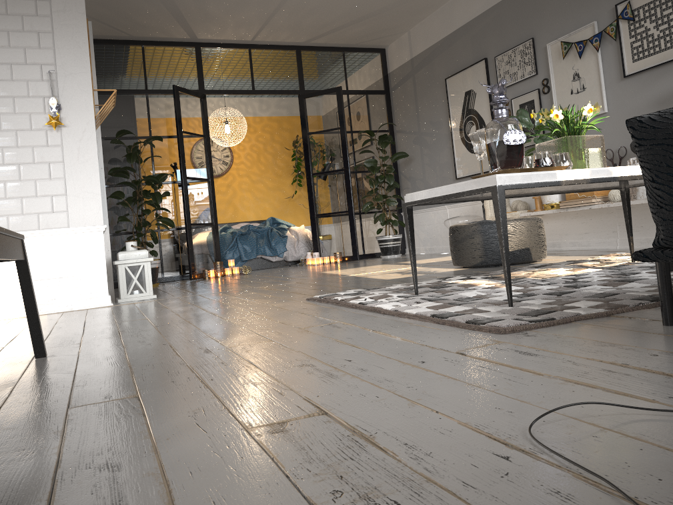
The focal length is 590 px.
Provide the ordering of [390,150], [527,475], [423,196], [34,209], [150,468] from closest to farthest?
[527,475] < [150,468] < [423,196] < [34,209] < [390,150]

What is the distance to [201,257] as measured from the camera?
7101 mm

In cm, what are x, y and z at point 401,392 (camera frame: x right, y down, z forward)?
(14, 29, 124)

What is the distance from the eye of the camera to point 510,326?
1784mm

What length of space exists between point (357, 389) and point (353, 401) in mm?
93

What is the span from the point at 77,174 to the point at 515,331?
11.8 ft

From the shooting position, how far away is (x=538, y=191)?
279cm

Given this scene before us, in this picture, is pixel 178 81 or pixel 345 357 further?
pixel 178 81

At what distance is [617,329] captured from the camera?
65.2 inches

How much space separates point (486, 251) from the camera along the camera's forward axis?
4339 millimetres

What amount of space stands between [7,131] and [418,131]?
5.09 meters

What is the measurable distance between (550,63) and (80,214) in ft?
14.2

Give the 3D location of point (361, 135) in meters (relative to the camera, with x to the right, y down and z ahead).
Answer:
(0.33, -1.56, 7.78)

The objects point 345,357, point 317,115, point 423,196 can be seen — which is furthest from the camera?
point 317,115

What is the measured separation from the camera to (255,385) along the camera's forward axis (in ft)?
4.72

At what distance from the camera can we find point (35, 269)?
4201 mm

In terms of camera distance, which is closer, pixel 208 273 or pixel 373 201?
pixel 208 273

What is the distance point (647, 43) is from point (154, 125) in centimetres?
539

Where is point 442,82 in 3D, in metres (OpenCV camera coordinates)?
(1.31, -2.10, 7.16)

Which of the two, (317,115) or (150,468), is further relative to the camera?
(317,115)

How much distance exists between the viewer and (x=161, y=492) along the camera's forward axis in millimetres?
854

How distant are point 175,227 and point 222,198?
9.67 feet

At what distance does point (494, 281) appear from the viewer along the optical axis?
3.11 metres
